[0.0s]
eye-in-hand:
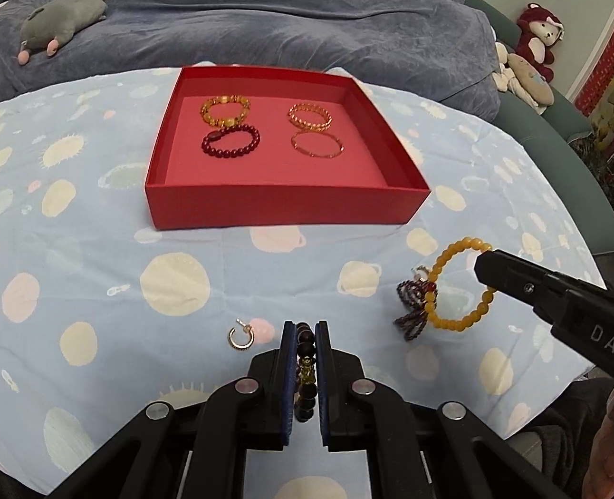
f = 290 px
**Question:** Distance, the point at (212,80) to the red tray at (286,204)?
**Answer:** Measured point to point, the point at (212,80) and the red tray at (286,204) are 244 mm apart.

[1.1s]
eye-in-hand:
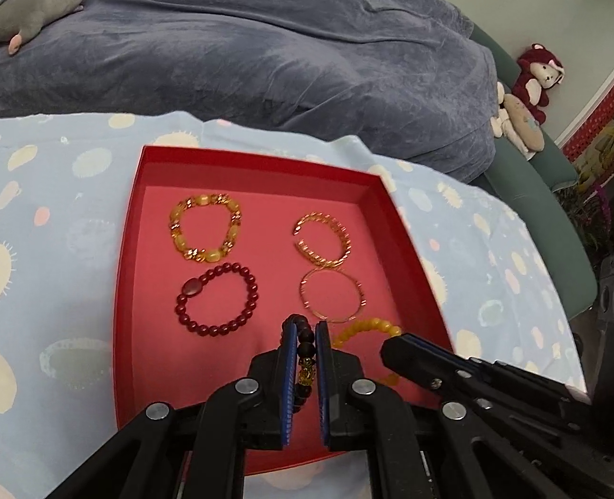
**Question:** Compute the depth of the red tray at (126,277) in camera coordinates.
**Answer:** Along the camera's viewing axis, the red tray at (126,277) is 167 mm out.

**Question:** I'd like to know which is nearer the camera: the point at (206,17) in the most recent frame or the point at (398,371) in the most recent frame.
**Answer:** When the point at (206,17) in the most recent frame and the point at (398,371) in the most recent frame are compared by distance to the camera, the closer is the point at (398,371) in the most recent frame.

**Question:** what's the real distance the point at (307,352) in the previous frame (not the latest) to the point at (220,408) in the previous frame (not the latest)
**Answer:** Measured point to point, the point at (307,352) in the previous frame (not the latest) and the point at (220,408) in the previous frame (not the latest) are 54 mm apart.

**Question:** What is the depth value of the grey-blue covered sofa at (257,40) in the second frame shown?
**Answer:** The depth at the grey-blue covered sofa at (257,40) in the second frame shown is 670 mm.

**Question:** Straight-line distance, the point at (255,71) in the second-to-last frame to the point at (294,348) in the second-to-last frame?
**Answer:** The distance of the point at (255,71) in the second-to-last frame from the point at (294,348) in the second-to-last frame is about 367 mm.

